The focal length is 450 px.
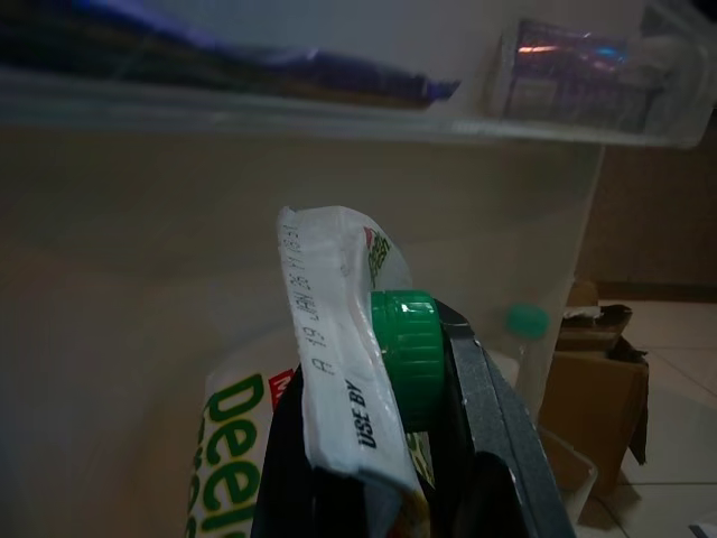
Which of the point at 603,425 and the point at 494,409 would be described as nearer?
the point at 494,409

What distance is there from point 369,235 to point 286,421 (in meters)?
0.050

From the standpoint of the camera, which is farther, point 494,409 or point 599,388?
point 599,388

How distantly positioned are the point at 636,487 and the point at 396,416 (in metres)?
1.090

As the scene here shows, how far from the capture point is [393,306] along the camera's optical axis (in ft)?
0.280

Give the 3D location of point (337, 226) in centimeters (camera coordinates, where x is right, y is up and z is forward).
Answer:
(-0.5, 1.0, 9.8)

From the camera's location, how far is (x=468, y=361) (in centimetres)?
7.5

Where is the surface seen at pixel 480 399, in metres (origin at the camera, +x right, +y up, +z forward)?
(0.019, -0.020, 0.070)

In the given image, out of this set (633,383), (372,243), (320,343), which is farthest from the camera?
(633,383)

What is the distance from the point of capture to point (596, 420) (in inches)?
34.21

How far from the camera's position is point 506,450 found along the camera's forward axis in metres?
0.064

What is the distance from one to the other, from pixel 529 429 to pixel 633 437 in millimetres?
1058

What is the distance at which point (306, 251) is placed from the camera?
0.086m

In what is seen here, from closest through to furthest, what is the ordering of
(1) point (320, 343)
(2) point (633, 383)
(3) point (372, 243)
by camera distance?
1. (1) point (320, 343)
2. (3) point (372, 243)
3. (2) point (633, 383)

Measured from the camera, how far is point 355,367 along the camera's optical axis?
6.8 cm

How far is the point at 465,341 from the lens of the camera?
8.0 centimetres

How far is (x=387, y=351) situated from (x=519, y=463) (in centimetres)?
2.7

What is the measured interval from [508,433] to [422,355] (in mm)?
19

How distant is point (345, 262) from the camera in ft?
0.284

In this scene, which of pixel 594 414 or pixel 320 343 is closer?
pixel 320 343

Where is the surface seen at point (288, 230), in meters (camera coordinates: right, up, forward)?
(-0.015, 0.008, 0.093)

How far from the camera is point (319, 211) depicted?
4.09 inches
